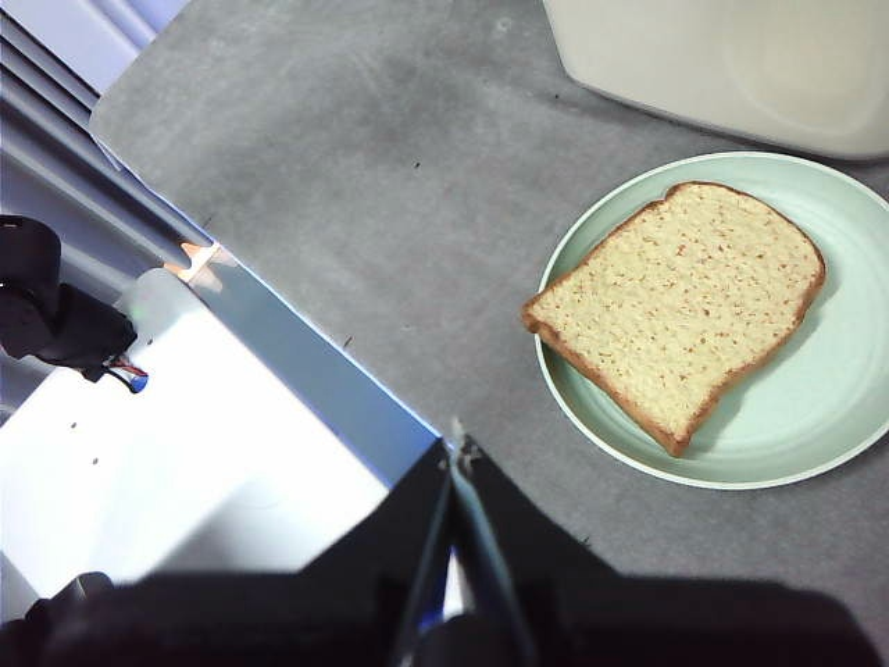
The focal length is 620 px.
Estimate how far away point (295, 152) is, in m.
0.57
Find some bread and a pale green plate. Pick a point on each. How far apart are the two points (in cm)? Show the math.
Bread: at (702, 284), depth ≈ 34.2 cm
Pale green plate: at (810, 410), depth ≈ 31.6 cm
Difference across the image ≈ 7.9 cm
Depth difference = 34.2 − 31.6 = 2.6 cm
Straight-line distance = √(difference across the image² + depth difference²) = √(7.9² + 2.6²) = 8.3 cm
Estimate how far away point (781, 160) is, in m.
0.35
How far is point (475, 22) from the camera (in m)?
0.55
